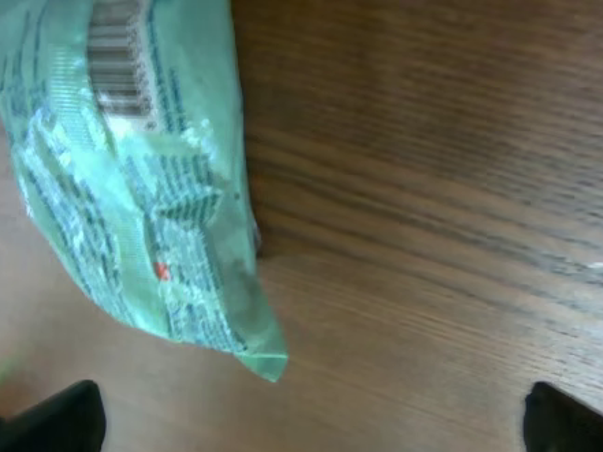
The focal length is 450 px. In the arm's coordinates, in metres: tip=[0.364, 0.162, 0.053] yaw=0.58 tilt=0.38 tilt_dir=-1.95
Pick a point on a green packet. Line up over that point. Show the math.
Green packet: pixel (115, 77)
Going straight down, the gripper lands at: (369, 245)
Gap right in the image: about -0.052 m
Gap up in the image: about 0.057 m
Image right, in the arm's axes = (cos(yaw), sin(yaw)) = (cos(0.58), sin(0.58)) = (0.836, 0.548)
Image up, in the arm's axes = (-sin(yaw), cos(yaw)) = (-0.548, 0.836)
Move = gap right * image right + gap up * image up = -0.052 * (0.836, 0.548) + 0.057 * (-0.548, 0.836) = (-0.075, 0.019) m
Target = tip + move = (0.364, 0.162) + (-0.075, 0.019) = (0.289, 0.181) m
Distance to move = sqrt((-0.075)^2 + 0.019^2) = 0.077 m
Already lined up (within 0.02 m)? 0.077 >= 0.02, so no
